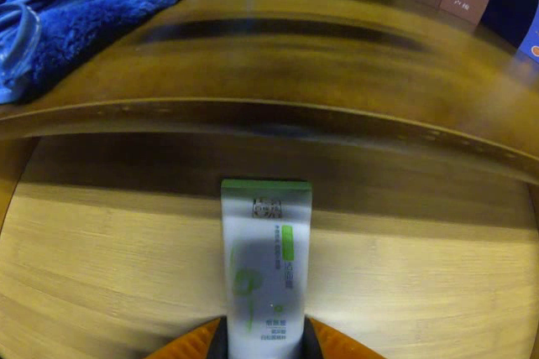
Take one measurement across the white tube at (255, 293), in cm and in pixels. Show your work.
Actual size ≈ 3.7 cm
Edges: (227, 293), (304, 293)
Size in pixels = 304 − 227 = 77 px
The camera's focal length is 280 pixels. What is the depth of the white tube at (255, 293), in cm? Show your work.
Depth = focal length × actual size ÷ size in pixels = 280 × 3.7 ÷ 77 = 13.5 cm
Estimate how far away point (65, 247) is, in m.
0.17
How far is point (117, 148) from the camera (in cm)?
19.2
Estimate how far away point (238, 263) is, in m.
0.13
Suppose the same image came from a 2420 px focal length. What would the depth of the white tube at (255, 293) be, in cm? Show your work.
Depth = focal length × actual size ÷ size in pixels = 2420 × 3.7 ÷ 77 = 116.3 cm
